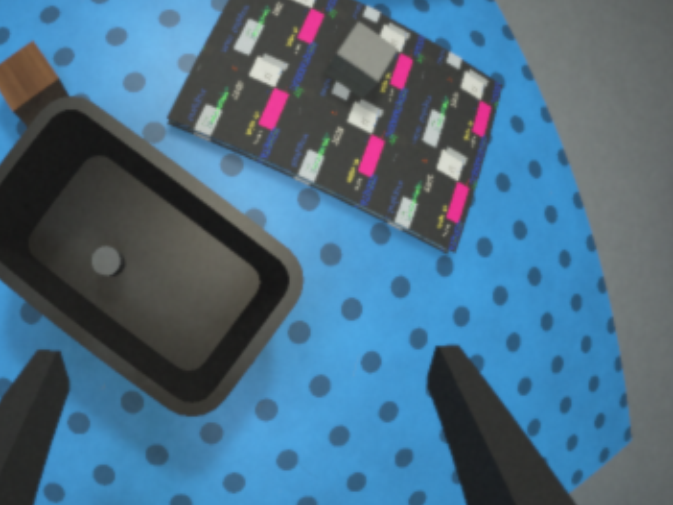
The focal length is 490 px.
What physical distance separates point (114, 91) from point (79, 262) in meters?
0.106

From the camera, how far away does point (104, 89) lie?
26.3cm

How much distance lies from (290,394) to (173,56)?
0.221m

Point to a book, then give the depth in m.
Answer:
[323,125], 0.292 m

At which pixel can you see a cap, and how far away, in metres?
[108, 262], 0.232 metres

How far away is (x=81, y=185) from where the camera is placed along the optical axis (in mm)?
253

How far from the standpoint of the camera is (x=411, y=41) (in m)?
0.317

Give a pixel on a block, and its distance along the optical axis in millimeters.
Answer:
(361, 60), 272 millimeters

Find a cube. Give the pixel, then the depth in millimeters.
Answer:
(27, 83), 220 millimeters

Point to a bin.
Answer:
[160,246]

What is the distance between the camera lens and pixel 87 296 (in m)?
0.250

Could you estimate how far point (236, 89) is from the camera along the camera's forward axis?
277mm

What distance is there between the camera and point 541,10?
1.453 m

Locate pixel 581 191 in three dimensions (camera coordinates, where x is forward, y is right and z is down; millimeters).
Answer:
(1429, 784, -199)

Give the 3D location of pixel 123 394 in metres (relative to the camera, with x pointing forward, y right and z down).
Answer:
(0.255, -0.121, 0.082)

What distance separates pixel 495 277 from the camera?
336 millimetres

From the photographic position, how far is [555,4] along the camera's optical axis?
58.29 inches
